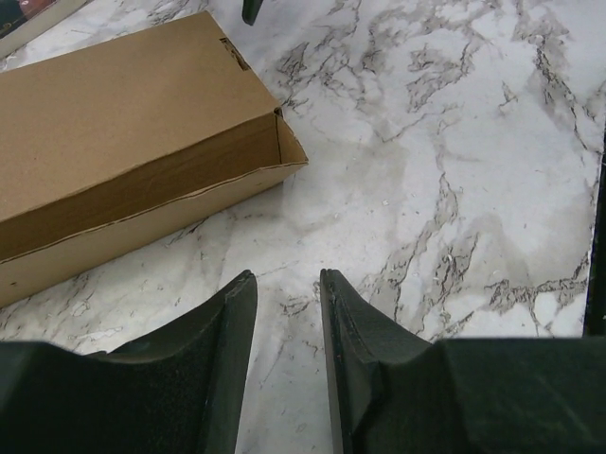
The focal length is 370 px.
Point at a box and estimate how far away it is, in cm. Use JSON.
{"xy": [139, 132], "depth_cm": 16.0}
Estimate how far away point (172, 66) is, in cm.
18.1
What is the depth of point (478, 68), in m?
0.259
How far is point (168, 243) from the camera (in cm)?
19.1
